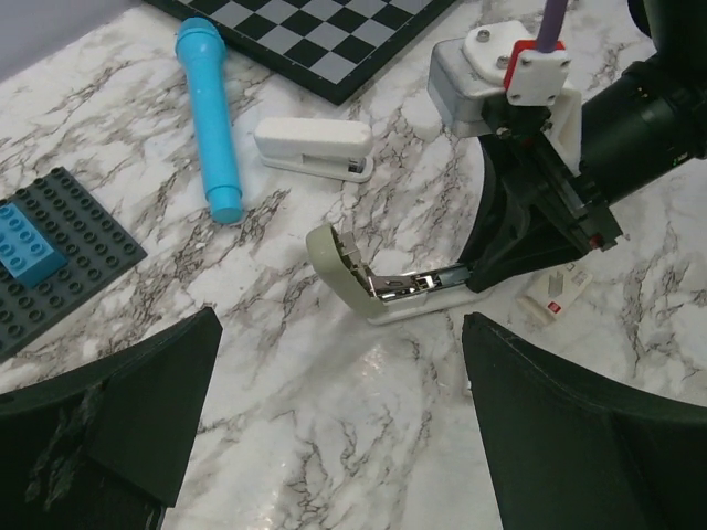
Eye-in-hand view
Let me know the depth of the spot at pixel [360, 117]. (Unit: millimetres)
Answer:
434 mm
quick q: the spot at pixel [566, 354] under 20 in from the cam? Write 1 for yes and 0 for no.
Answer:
1
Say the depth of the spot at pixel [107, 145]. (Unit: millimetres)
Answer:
410 mm
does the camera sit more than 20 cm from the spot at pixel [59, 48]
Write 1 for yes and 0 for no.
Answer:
1
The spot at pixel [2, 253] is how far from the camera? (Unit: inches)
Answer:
12.4 in
